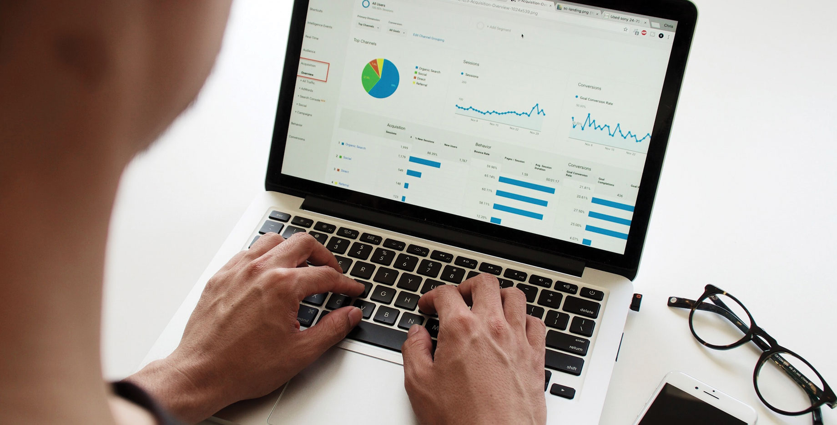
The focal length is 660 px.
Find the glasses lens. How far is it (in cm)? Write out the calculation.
Location: (720, 321)
Edges: (692, 315), (750, 326)
Apparent size = sqrt((750 - 692)^2 + (326 - 315)^2) = 59 px
Real size: about 4.6 cm
Distance from the camera = focal length * real size / apparent size = 660 * 4.6 / 59 = 51.5 cm
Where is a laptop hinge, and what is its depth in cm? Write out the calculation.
Location: (445, 236)
Edges: (305, 201), (583, 269)
Apparent size = sqrt((583 - 305)^2 + (269 - 201)^2) = 286 px
Real size: about 23.1 cm
Distance from the camera = focal length * real size / apparent size = 660 * 23.1 / 286 = 53.3 cm
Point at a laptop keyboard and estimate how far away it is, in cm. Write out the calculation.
Location: (428, 273)
Edges: (249, 245), (593, 333)
Apparent size = sqrt((593 - 249)^2 + (333 - 245)^2) = 355 px
Real size: about 26.6 cm
Distance from the camera = focal length * real size / apparent size = 660 * 26.6 / 355 = 49.5 cm
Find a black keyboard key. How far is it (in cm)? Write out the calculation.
Location: (378, 336)
Edges: (350, 331), (406, 340)
Apparent size = sqrt((406 - 350)^2 + (340 - 331)^2) = 57 px
Real size: about 4.0 cm
Distance from the camera = focal length * real size / apparent size = 660 * 4.0 / 57 = 46.3 cm
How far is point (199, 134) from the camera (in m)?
0.65
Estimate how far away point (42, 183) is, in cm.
17.8
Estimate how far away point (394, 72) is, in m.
0.52
